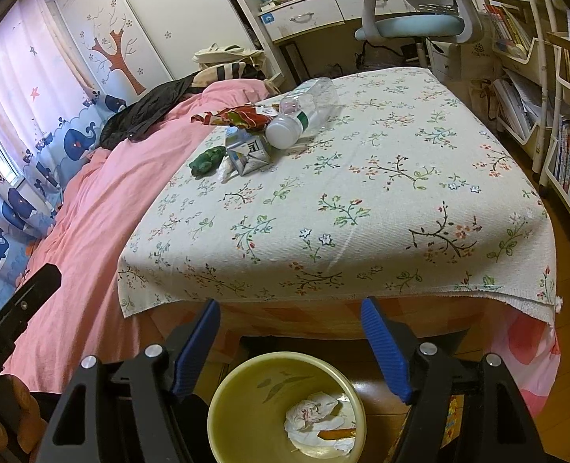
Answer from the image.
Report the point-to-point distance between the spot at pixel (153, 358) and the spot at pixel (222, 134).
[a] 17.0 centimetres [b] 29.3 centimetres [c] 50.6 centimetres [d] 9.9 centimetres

c

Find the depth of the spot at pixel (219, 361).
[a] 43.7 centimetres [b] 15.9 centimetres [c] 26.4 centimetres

a

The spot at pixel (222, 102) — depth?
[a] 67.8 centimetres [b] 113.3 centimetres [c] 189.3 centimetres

a

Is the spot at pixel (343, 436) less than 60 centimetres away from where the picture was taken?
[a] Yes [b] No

a

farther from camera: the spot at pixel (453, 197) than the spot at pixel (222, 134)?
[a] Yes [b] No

b

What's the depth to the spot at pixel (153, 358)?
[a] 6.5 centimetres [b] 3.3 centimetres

a

